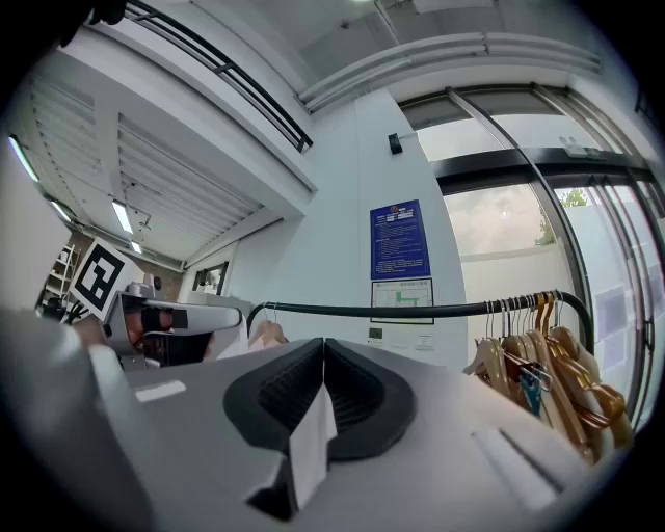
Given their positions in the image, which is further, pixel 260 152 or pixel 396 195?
pixel 260 152

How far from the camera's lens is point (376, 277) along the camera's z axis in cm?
80.4

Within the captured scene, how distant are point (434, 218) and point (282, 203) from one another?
1.111 m

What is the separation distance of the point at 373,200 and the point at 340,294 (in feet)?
2.123

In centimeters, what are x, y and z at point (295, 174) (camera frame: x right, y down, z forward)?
(-31.1, -78.4, 125.5)

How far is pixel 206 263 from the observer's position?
3.120m

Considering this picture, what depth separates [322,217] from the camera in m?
1.203

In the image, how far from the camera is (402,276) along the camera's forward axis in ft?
2.395

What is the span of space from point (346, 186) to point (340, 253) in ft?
1.902

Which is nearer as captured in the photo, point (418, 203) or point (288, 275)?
point (418, 203)

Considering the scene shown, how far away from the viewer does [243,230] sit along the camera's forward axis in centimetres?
188.6

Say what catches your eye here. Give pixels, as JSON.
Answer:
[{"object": "rail", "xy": [416, 312]}, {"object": "cloth", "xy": [309, 442]}]

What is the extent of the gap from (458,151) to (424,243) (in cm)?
133.7

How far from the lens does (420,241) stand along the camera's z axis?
0.731 metres

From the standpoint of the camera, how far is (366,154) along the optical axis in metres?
1.183

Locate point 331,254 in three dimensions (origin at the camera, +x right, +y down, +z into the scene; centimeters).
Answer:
(0.6, -6.1, 102.8)

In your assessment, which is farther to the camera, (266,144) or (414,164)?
(266,144)

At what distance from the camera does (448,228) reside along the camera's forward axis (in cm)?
67.0
